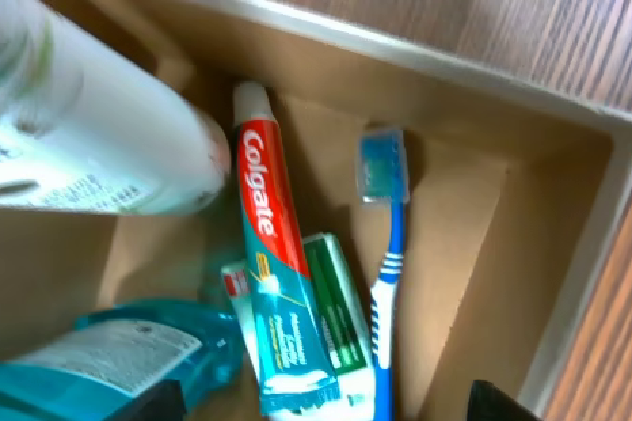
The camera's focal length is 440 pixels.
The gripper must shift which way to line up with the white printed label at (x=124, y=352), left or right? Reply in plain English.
To grasp the white printed label at (x=124, y=352), the jaws have to slide left.
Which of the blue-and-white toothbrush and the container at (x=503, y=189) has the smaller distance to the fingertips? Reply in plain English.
Of the blue-and-white toothbrush and the container at (x=503, y=189), the fingers are closer to the blue-and-white toothbrush.
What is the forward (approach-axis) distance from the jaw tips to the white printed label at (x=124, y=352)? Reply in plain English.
The approach depth from the fingertips to the white printed label at (x=124, y=352) is about 5.4 cm.
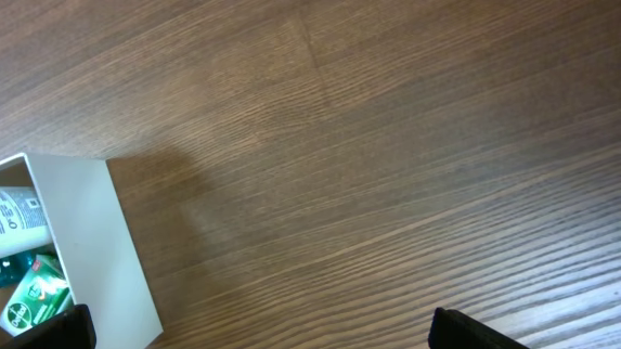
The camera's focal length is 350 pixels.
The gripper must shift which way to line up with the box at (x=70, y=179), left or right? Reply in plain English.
To grasp the box at (x=70, y=179), the jaws have to slide left.
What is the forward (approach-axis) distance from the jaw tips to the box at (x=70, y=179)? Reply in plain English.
The approach depth from the fingertips to the box at (x=70, y=179) is about 20.4 cm.
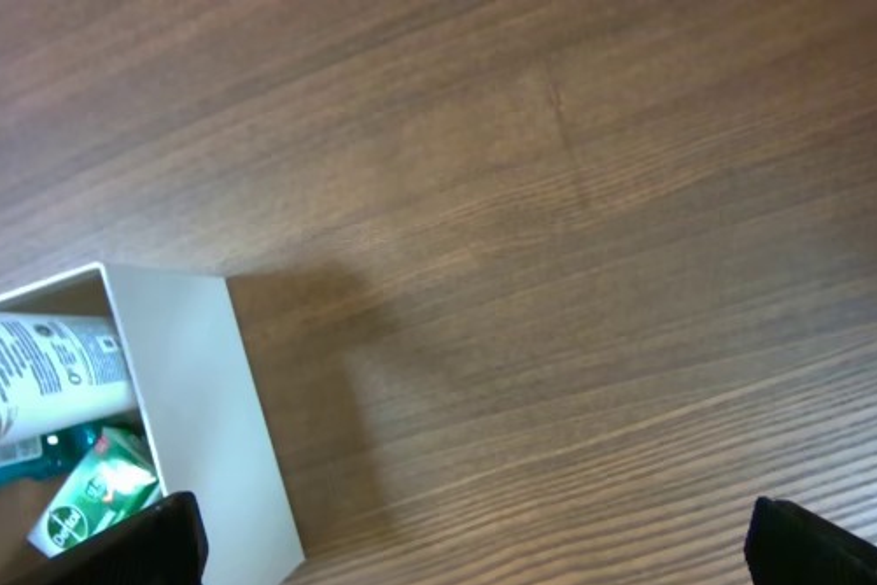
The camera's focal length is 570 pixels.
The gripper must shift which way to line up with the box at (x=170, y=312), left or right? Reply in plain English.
To grasp the box at (x=170, y=312), the jaws have to slide left.
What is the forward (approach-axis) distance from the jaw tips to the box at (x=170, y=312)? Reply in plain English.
The approach depth from the fingertips to the box at (x=170, y=312) is about 19.8 cm.
